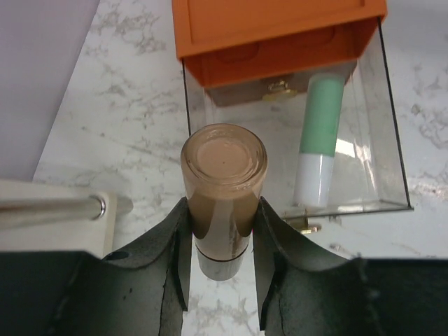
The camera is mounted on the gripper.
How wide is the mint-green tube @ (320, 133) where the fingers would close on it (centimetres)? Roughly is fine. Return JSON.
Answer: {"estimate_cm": 3}
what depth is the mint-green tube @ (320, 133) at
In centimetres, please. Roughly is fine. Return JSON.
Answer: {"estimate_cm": 24}
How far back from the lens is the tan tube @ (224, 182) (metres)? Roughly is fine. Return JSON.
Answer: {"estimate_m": 0.09}
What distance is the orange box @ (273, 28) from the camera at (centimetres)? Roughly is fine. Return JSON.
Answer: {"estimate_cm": 21}
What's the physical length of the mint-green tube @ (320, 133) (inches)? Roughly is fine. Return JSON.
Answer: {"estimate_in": 5}
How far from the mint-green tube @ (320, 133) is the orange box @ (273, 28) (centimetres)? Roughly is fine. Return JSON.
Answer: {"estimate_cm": 9}
